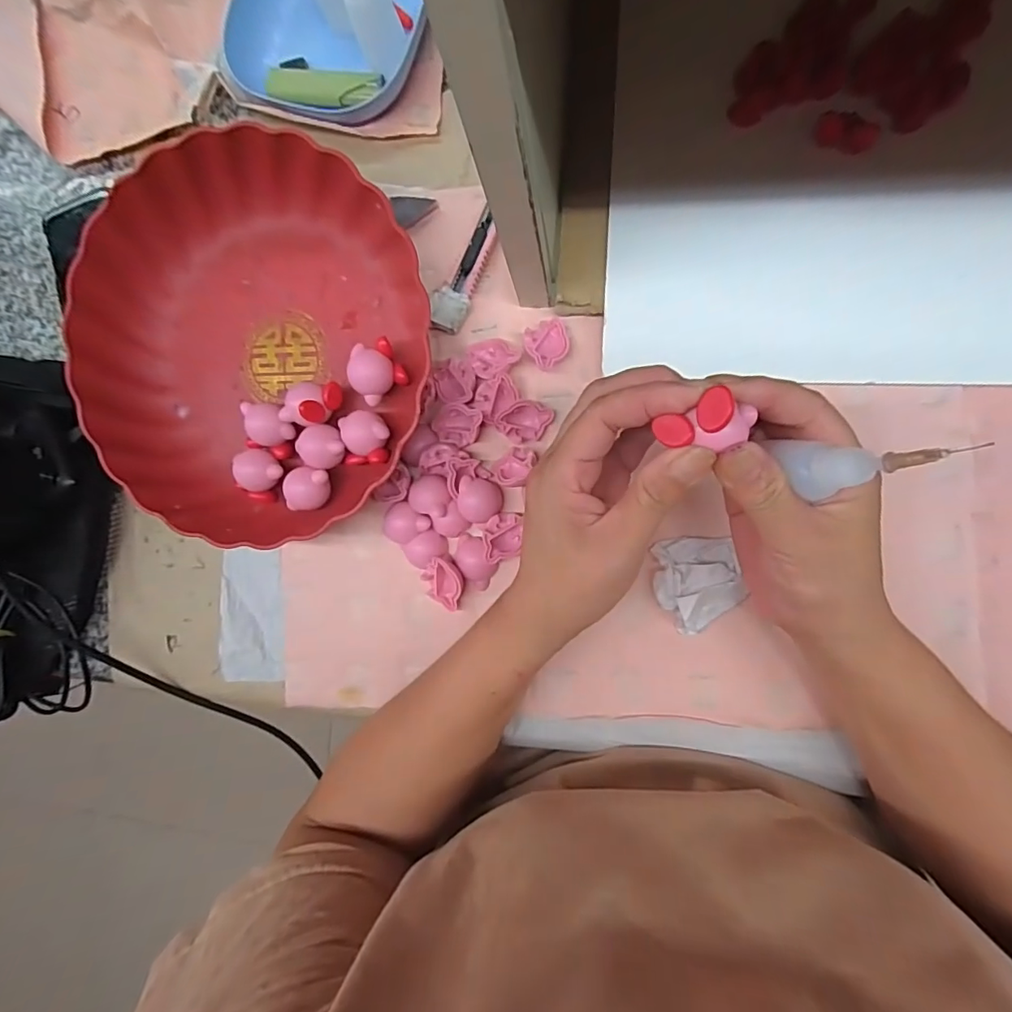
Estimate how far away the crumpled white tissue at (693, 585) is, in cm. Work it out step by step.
Opposite edges: (696, 537), (696, 634)
Physical span ≈ 5.8 cm
Span in the image = 634 - 537 = 97 px
Focal length ≈ 500 px
Depth = focal length × physical span / span in the image = 500 × 5.8 / 97 = 29.9 cm
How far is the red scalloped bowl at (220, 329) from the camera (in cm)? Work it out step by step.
Opposite edges: (247, 121), (247, 548)
Physical span ≈ 28.0 cm
Span in the image = 548 - 121 = 427 px
Depth = focal length × physical span / span in the image = 500 × 28.0 / 427 = 32.8 cm
